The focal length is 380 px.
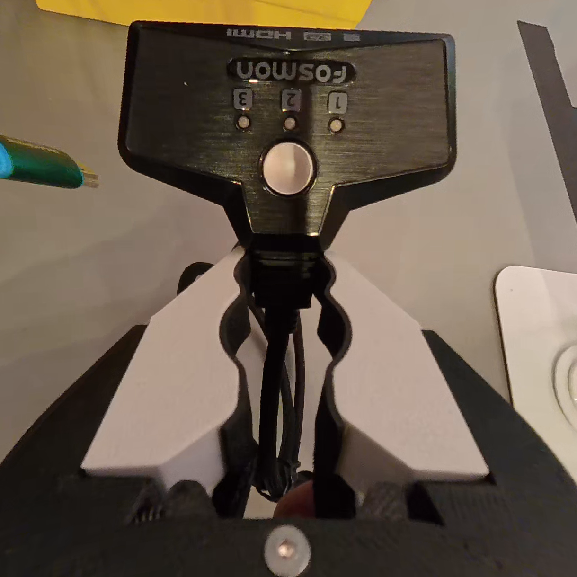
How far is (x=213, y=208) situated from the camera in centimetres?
30.4

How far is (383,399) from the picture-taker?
76mm

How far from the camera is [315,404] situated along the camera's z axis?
278mm

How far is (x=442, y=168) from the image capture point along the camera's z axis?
4.42 inches

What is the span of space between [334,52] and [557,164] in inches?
17.17

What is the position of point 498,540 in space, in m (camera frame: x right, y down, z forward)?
(0.030, 0.036, 0.055)

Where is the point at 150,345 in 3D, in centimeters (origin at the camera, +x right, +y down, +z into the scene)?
(-3.2, 1.3, 8.8)

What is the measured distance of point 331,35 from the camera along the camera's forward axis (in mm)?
106

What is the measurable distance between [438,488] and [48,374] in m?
0.252

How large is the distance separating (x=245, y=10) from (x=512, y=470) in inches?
14.75

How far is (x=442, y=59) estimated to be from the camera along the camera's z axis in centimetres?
10.7

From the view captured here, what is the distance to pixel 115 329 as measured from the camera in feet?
0.846

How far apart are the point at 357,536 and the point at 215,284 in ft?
0.245

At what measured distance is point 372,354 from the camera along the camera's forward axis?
0.087 meters

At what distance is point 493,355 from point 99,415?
335 millimetres

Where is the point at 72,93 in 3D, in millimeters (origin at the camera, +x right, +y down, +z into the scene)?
(-173, -155, 303)

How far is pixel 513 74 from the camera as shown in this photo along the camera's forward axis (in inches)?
18.07
